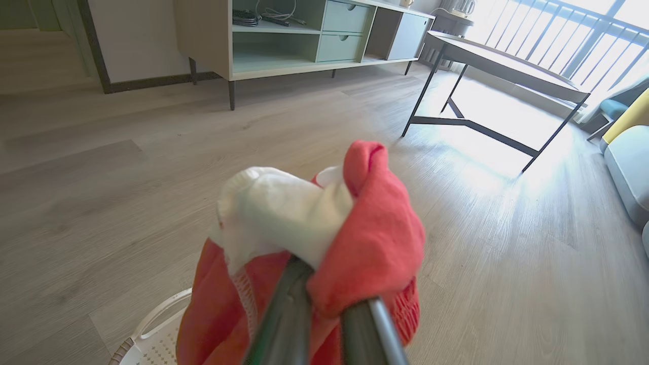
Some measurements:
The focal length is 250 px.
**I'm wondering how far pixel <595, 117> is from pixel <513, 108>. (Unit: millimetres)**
approx 925 mm

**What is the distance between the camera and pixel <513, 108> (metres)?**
It's roughly 2.236 m from the lens.

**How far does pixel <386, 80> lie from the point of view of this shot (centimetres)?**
It's about 208.6 cm away.

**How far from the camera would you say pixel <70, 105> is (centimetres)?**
Looks like 98.2 cm.

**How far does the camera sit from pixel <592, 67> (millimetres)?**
Around 2459 mm.

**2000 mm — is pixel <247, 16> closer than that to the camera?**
Yes.

